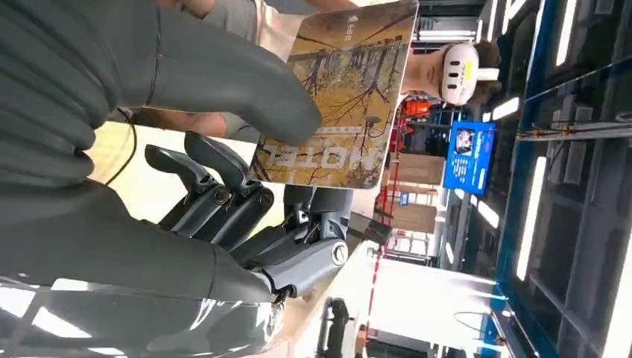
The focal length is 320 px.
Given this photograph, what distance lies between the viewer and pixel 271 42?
45.01 inches

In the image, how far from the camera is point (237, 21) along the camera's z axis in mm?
1033

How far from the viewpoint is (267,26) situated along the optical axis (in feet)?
3.71
